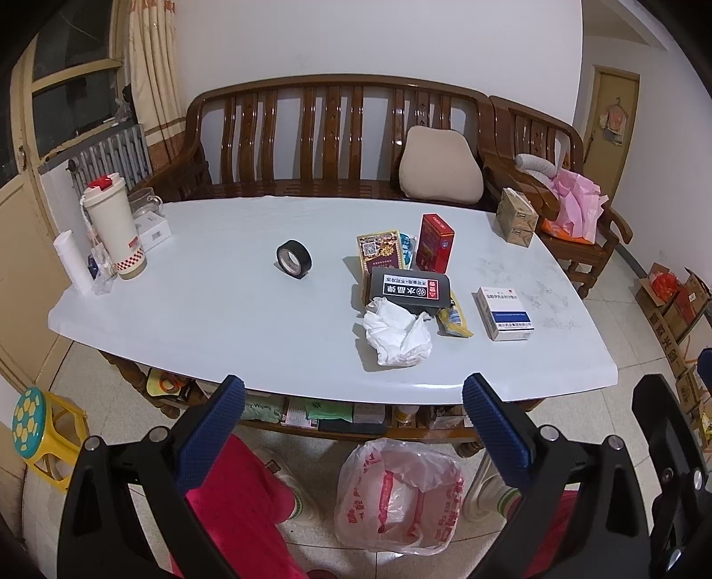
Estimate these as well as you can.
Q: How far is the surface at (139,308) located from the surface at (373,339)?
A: The straight-line distance between the surface at (139,308) and the surface at (373,339) is 14.6 inches.
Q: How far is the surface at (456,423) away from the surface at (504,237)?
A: The distance of the surface at (456,423) from the surface at (504,237) is about 16.7 inches.
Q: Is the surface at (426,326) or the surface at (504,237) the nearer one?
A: Looking at the surface at (426,326) and the surface at (504,237), what sits nearer the lens is the surface at (426,326).
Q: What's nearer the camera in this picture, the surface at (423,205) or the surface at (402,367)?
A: Looking at the surface at (423,205) and the surface at (402,367), the camera sits closer to the surface at (402,367).
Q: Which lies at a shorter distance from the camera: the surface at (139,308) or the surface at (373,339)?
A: Looking at the surface at (139,308) and the surface at (373,339), what sits nearer the lens is the surface at (373,339).
